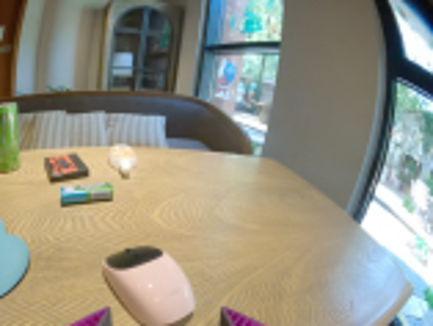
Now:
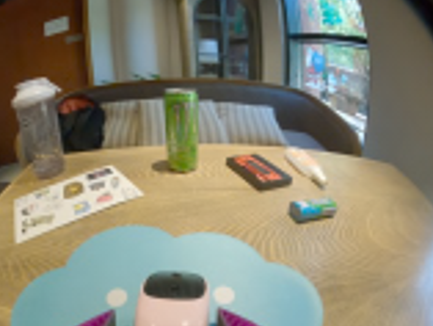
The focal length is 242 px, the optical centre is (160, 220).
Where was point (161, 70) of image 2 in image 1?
[76, 82]
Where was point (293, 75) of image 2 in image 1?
[204, 87]
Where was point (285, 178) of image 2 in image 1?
[81, 170]
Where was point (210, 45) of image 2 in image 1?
[126, 58]
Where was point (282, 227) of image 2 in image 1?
[44, 209]
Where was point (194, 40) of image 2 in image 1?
[110, 53]
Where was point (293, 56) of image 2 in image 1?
[207, 67]
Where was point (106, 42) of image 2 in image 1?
[31, 54]
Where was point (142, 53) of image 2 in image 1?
[61, 66]
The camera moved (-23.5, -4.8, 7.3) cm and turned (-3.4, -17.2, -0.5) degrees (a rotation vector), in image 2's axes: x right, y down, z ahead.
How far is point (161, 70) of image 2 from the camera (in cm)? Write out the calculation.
Same point in image 1: (76, 82)
Lens distortion: too large to triangulate
Estimated depth ≈ 235.1 cm
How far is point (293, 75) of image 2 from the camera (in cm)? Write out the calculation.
Same point in image 1: (204, 87)
Lens distortion: too large to triangulate
Estimated depth ≈ 173.8 cm
